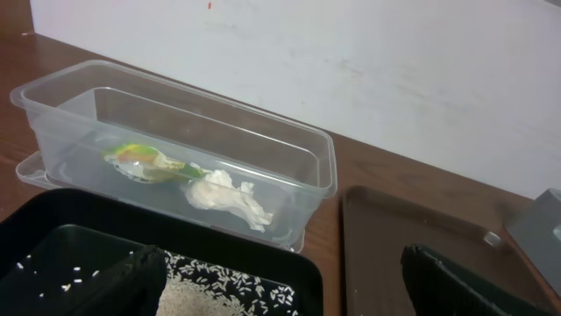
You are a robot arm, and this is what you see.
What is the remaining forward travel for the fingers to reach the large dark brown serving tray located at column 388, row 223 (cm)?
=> 26.9 centimeters
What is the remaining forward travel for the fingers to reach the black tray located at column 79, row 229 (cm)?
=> 14.3 centimeters
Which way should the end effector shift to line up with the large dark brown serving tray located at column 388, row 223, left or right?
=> right
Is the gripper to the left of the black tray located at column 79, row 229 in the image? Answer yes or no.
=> no
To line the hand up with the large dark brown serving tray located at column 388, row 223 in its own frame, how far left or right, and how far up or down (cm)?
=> right 15.9 centimeters, down 20.2 centimeters
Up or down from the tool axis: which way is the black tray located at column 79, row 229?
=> down
